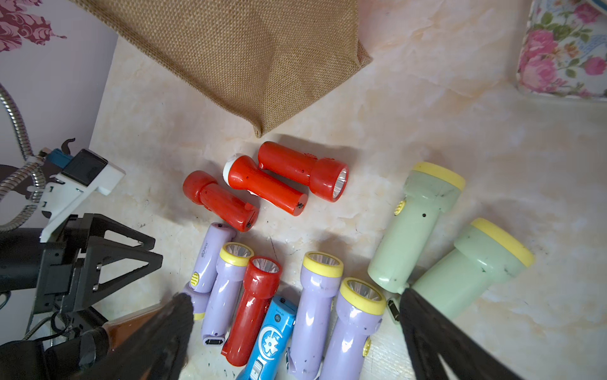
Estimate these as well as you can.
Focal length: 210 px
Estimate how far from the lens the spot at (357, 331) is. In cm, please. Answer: about 20.9cm
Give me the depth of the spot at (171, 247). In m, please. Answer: about 0.381m
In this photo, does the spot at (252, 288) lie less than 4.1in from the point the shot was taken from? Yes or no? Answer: no
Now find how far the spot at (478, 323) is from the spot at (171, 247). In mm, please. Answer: about 437mm
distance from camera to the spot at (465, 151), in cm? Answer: about 22.8cm
